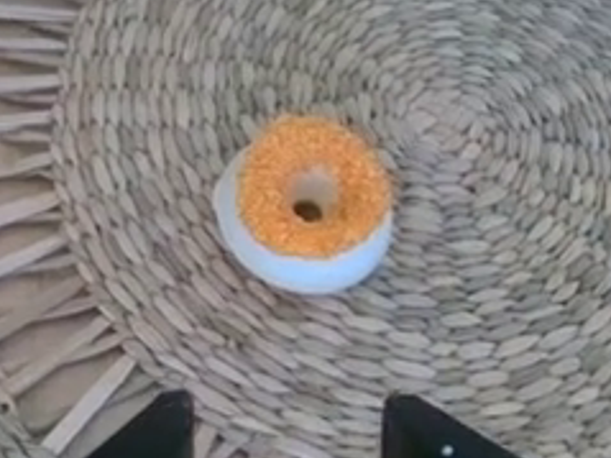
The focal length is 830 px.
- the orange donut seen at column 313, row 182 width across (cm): 4.2
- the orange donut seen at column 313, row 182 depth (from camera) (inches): 9.1
